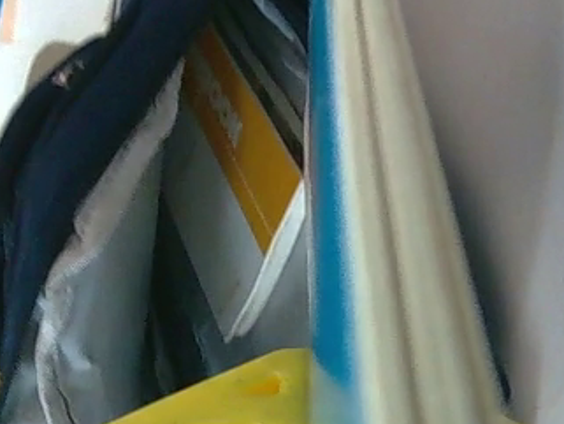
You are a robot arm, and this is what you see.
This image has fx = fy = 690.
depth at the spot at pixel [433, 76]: 324 millimetres
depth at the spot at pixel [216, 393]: 81 millimetres
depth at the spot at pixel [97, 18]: 677 millimetres
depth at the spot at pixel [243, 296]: 363 millimetres
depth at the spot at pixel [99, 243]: 252 millimetres
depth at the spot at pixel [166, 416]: 76 millimetres
